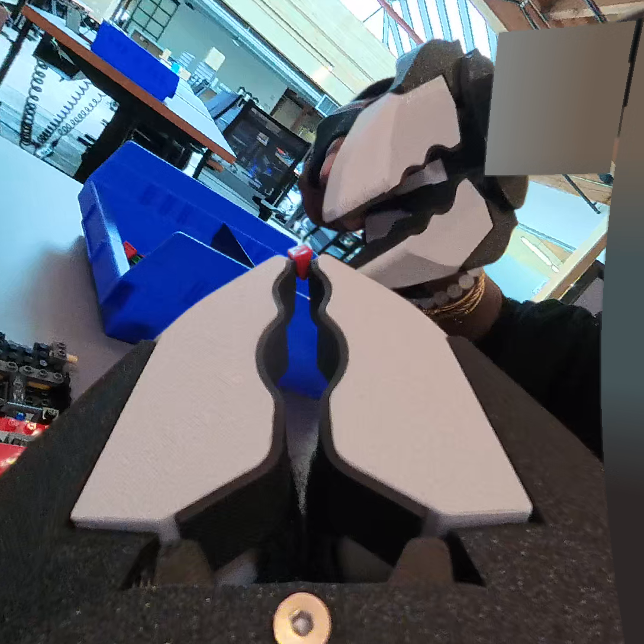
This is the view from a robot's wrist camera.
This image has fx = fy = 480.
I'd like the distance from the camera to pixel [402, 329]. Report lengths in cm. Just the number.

9.8

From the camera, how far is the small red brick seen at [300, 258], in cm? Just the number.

12.6

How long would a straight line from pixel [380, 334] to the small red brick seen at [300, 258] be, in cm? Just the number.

4.0

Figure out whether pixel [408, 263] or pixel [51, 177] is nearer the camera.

pixel [408, 263]

